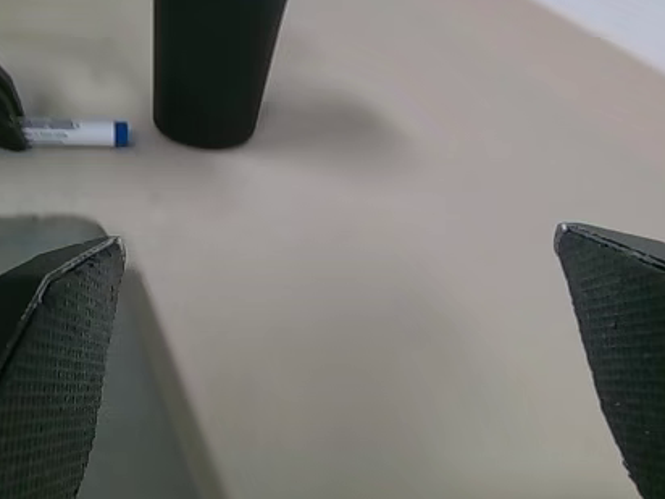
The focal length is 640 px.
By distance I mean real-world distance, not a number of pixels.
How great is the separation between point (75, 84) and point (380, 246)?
0.208m

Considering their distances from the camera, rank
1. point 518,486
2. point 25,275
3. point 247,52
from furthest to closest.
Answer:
point 247,52
point 518,486
point 25,275

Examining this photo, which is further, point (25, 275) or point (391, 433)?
point (391, 433)

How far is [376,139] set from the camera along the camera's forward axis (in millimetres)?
387

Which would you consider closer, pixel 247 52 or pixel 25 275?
pixel 25 275

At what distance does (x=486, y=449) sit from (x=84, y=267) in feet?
0.617

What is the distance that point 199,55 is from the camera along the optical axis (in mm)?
301

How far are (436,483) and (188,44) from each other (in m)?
0.221

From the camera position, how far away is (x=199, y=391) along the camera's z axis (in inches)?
8.87

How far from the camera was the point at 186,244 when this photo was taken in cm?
27.9

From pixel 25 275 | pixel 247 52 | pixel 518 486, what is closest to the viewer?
pixel 25 275

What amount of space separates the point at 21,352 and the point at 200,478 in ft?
0.493

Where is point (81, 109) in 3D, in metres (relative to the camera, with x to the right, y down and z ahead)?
(-0.142, -0.079, 0.344)

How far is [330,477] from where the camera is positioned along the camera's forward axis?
21.1 centimetres

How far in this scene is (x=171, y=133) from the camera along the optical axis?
333 millimetres

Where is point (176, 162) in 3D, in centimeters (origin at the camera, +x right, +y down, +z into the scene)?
(-8.1, -4.5, 32.4)

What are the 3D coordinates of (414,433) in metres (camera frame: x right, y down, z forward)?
(0.029, 0.066, 0.233)

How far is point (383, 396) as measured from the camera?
9.48 inches

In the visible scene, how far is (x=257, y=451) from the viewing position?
21.3 centimetres

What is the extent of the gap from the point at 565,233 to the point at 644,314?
26 millimetres

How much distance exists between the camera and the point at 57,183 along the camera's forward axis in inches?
11.47
